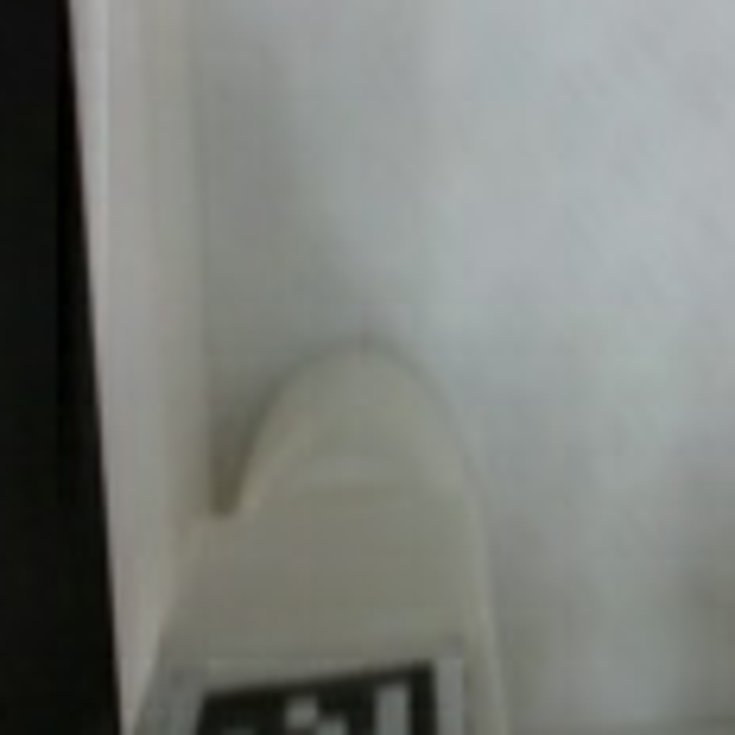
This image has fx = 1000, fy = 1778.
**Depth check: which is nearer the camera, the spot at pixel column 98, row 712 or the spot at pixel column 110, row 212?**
Closer: the spot at pixel column 110, row 212

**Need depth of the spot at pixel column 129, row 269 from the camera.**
The camera is 4.8 inches from the spot at pixel column 129, row 269.

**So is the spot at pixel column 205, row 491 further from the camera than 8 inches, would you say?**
no

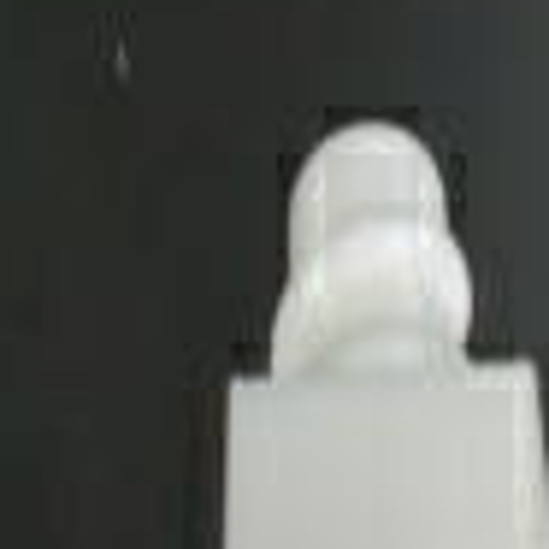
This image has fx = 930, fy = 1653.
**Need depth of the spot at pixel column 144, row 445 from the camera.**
The camera is 9.1 inches from the spot at pixel column 144, row 445.

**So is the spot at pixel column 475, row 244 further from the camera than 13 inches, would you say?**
no

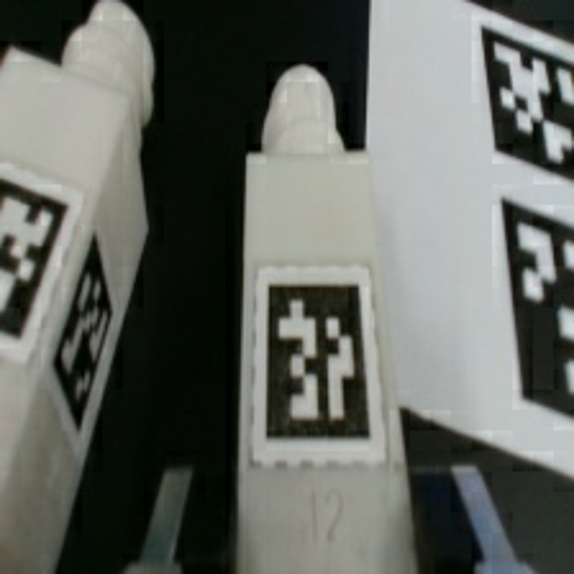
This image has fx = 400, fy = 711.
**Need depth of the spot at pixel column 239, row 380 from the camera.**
The camera is 4.5 inches from the spot at pixel column 239, row 380.

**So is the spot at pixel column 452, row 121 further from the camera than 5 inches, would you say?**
yes

